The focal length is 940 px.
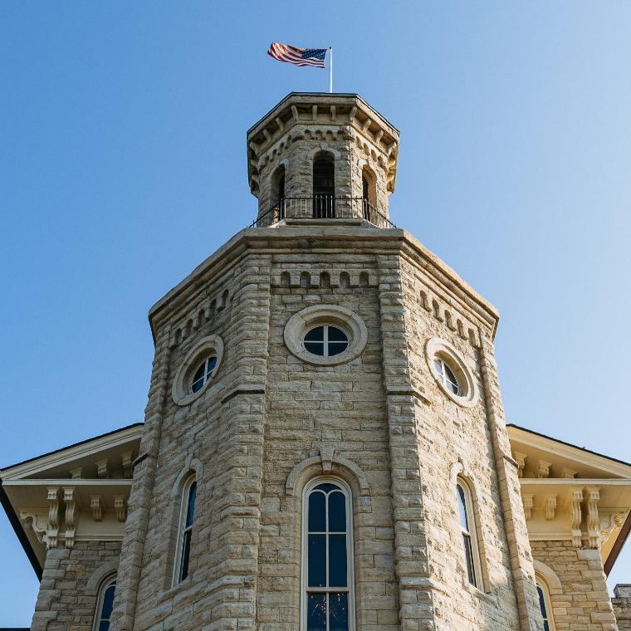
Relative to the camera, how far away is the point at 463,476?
17250mm

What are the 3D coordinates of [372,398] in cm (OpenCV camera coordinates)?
(104, 152, 1708)

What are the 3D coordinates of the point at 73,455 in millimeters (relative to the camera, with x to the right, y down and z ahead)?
(-5324, 3078, 20641)

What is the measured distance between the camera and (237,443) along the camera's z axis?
53.2 ft

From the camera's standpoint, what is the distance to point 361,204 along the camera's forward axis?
919 inches

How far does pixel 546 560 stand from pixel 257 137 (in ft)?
44.6

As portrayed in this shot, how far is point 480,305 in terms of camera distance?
829 inches

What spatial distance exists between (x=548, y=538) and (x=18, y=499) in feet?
38.1

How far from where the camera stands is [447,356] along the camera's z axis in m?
19.2

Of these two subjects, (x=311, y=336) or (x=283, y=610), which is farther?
(x=311, y=336)

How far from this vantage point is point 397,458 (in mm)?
16062

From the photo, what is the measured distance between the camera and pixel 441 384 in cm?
1820

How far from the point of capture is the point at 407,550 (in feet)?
48.5

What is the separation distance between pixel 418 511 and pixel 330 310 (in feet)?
15.8

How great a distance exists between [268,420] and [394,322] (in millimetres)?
3318

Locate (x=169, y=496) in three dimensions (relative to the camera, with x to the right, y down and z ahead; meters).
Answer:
(-2.66, 3.29, 17.11)

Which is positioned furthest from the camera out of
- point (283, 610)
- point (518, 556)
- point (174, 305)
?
point (174, 305)

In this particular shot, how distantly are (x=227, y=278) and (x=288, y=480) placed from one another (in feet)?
18.1

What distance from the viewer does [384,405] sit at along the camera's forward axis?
16969 millimetres

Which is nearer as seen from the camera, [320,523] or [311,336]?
[320,523]

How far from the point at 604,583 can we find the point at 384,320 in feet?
23.8

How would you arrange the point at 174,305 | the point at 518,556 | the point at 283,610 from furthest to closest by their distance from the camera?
1. the point at 174,305
2. the point at 518,556
3. the point at 283,610
